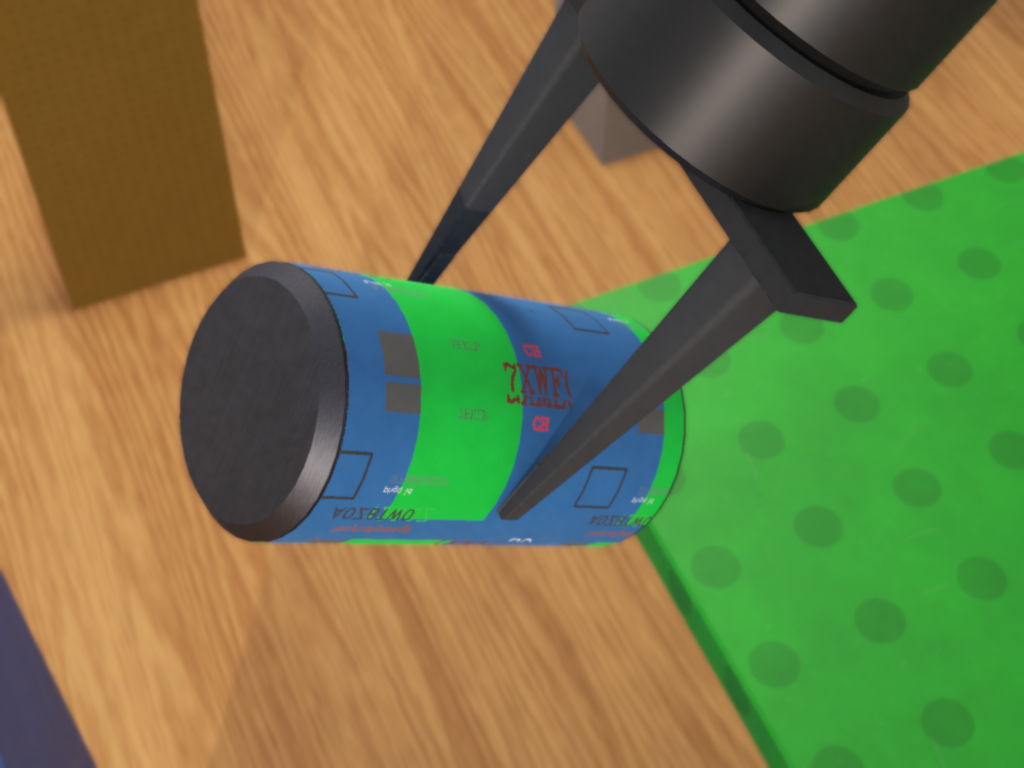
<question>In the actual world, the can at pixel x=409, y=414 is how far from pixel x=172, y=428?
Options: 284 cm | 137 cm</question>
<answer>137 cm</answer>
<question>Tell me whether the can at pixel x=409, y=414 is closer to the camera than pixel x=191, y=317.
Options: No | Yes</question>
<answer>Yes</answer>
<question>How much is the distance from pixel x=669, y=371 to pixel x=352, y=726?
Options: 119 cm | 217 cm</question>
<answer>119 cm</answer>
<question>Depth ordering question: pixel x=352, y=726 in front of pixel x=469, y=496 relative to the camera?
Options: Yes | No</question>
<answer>No</answer>
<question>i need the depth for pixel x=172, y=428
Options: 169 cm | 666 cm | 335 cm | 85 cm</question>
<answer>169 cm</answer>
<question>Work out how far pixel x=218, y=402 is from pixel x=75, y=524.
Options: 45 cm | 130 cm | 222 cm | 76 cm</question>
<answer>130 cm</answer>
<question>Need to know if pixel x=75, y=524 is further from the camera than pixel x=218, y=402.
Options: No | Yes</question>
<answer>Yes</answer>
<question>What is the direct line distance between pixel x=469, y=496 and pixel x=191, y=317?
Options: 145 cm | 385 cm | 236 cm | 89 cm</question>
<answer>145 cm</answer>
